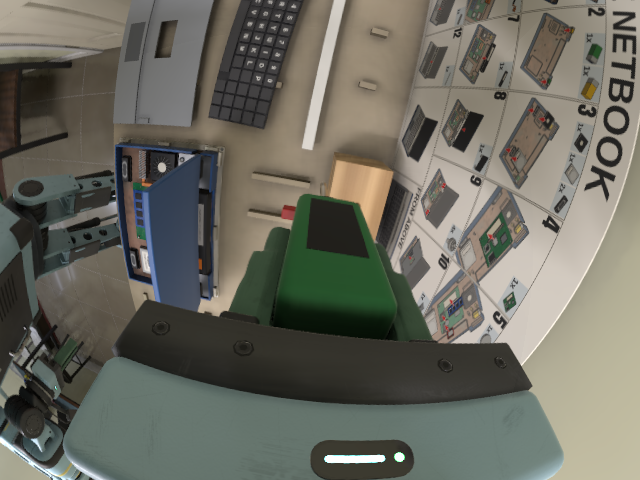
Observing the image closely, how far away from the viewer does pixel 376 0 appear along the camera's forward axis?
0.870ft

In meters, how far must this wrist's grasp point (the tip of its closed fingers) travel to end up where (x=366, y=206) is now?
0.193

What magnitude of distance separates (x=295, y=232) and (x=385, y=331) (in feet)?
0.191

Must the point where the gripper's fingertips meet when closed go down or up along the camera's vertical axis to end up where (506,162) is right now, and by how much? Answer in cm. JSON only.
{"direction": "up", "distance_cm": 6.7}

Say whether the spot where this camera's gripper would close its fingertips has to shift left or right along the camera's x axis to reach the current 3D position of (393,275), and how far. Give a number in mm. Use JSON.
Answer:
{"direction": "right", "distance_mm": 30}

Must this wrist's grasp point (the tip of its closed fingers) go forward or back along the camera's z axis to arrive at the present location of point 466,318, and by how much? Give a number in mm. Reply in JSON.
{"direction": "forward", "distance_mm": 51}

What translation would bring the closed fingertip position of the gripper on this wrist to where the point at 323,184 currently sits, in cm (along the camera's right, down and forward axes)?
(0.0, -6.2, 11.7)

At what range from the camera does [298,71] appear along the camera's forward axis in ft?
1.042

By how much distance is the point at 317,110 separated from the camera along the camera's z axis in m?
0.324

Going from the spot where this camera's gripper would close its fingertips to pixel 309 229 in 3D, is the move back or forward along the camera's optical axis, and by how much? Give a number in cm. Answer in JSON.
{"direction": "back", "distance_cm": 3.0}

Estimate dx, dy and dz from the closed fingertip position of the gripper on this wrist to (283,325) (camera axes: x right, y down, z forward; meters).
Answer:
(-0.016, 0.022, -0.066)

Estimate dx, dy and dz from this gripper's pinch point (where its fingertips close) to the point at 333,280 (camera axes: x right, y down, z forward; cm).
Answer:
(0.1, 0.8, -6.2)

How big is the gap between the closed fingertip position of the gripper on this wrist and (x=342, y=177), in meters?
0.183

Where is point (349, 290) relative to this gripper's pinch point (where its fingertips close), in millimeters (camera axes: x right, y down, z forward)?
(6, 10, -65)

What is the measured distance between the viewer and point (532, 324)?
13.7 cm

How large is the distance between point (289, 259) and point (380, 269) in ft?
0.116

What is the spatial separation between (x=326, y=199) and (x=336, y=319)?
0.319 ft

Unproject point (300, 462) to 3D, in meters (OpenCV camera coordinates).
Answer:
(-0.003, 0.037, 0.035)

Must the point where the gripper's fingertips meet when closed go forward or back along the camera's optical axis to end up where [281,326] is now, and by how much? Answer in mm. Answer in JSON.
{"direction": "back", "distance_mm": 65}

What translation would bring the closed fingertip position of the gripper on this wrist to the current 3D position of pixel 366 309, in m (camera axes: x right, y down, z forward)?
(0.011, 0.016, -0.068)
